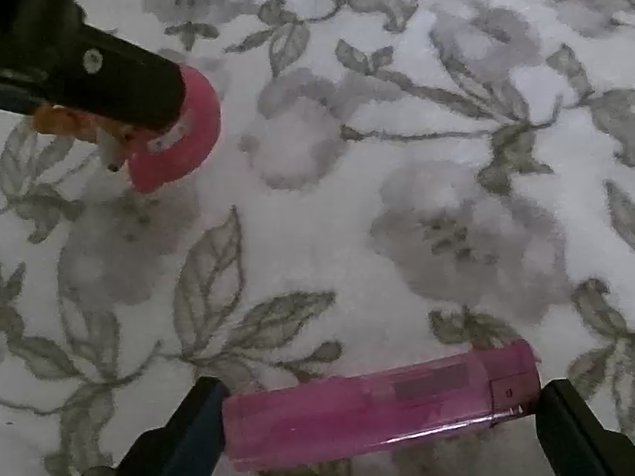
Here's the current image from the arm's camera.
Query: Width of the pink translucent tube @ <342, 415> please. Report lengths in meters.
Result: About 0.018 m.
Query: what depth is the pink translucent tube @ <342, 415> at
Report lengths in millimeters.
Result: About 105 mm.
